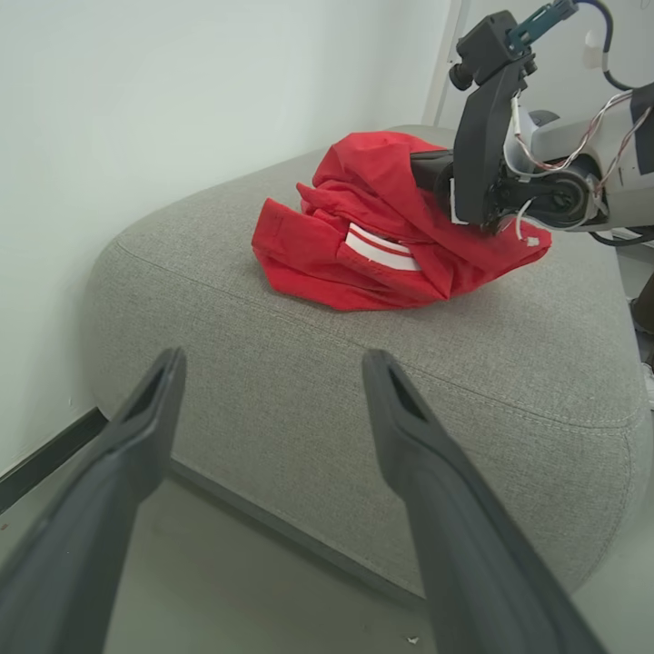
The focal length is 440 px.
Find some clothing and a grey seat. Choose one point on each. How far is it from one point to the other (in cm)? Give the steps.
Clothing: at (381, 228), depth ~ 34.6 cm
Grey seat: at (508, 363), depth ~ 34.5 cm
Gap in the image plane ~ 14.6 cm
Depth gap = 34.6 - 34.5 = 0.1 cm
Straight-line distance = sqrt(gap in the image plane**2 + depth gap**2) = sqrt(14.6**2 + 0.1**2) = 14.6 cm
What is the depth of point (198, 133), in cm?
60.4
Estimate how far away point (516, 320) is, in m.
0.38
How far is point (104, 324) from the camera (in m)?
0.46
